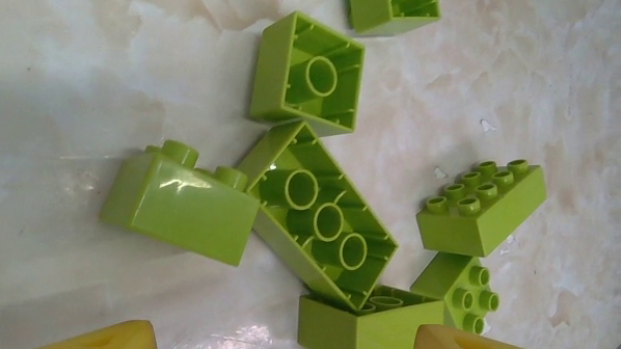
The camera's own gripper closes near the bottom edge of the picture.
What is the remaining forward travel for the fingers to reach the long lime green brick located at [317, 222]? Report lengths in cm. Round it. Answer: roughly 6 cm
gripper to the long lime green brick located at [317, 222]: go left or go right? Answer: right
